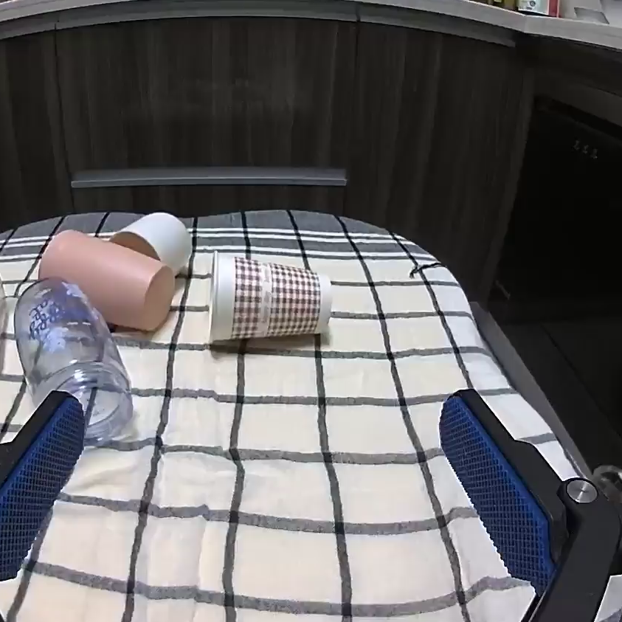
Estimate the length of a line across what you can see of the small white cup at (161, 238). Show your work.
Real size ≈ 6.1 cm
Opposite edges: (132, 223), (189, 252)
Apparent size = √((189 - 132)² + (252 - 223)²) = 64 px
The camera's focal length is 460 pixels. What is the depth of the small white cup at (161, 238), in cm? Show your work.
Depth = focal length × real size / apparent size = 460 × 6.1 / 64 = 43.8 cm
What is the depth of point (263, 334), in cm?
34.9
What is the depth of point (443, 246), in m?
0.998
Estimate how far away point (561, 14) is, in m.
0.745
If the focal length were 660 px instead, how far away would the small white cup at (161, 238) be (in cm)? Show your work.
Depth = focal length × real size / apparent size = 660 × 6.1 / 64 = 62.9 cm
